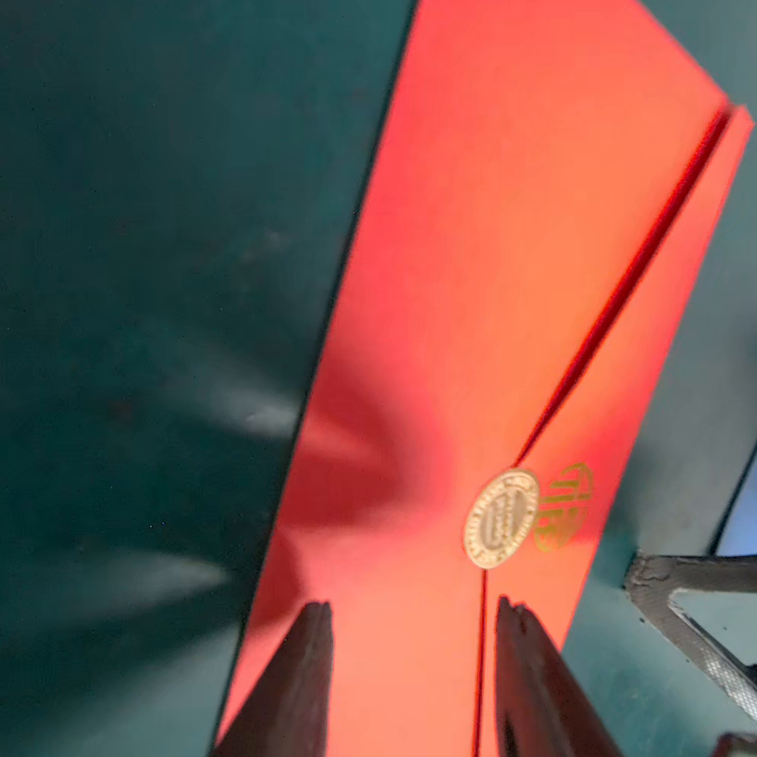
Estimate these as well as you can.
### In the direction the fingers point, how far is the red envelope near (562, 141) ahead of the jaws in centimetres? A rough figure will do. Digits only.
5

### What translation, sideways and vertical only, points the jaws at the red envelope near (562, 141) in centimetres? A rough figure will do. Digits only. Use signs: + is right and down.
[3, -7]

